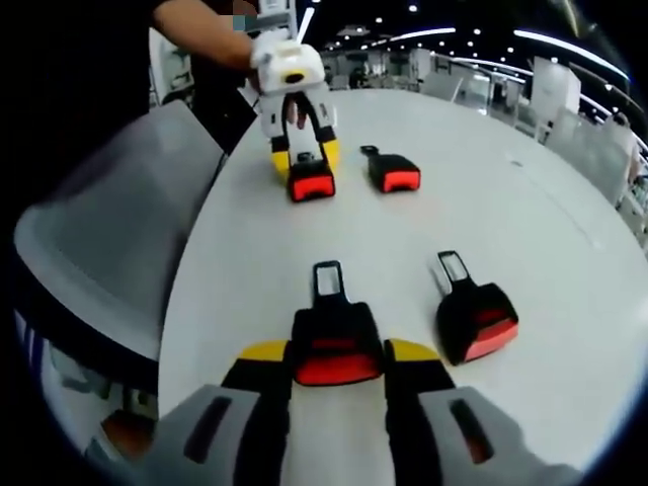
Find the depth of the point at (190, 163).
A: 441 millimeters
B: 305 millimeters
B
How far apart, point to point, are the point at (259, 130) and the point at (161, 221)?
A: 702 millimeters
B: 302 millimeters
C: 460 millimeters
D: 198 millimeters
C
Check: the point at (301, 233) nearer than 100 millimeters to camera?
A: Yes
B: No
B
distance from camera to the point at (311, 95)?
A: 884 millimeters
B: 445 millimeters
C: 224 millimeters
C
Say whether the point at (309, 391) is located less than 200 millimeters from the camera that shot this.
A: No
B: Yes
B
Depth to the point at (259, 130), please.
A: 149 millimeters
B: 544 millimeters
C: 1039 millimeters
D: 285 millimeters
B
